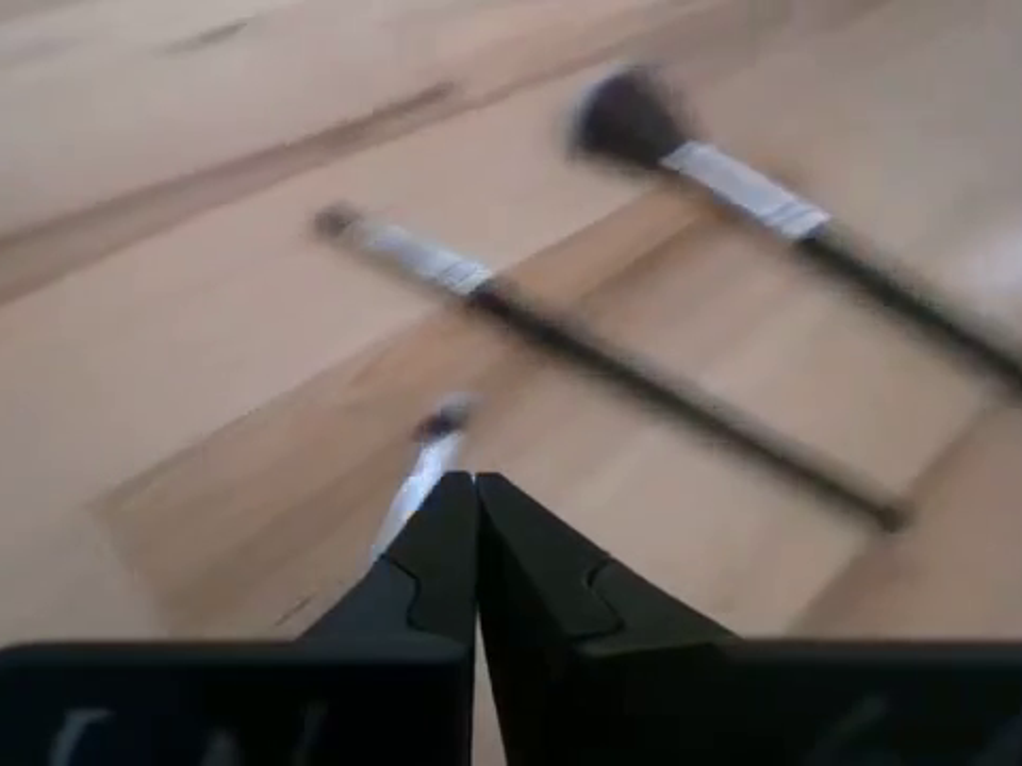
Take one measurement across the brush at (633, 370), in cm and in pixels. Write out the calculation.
Actual span ≈ 14.8 cm
Endpoints: (325, 209), (906, 514)
Apparent span = √((906 − 325)² + (514 − 209)²) = 656 px
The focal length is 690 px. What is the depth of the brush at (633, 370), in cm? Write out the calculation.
Depth = focal length × actual span ÷ apparent span = 690 × 14.8 ÷ 656 = 15.6 cm
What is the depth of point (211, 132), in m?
0.158
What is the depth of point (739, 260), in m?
0.176
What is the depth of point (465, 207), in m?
0.164
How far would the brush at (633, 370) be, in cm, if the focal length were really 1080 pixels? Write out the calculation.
Depth = focal length × actual span ÷ apparent span = 1080 × 14.8 ÷ 656 = 24.4 cm
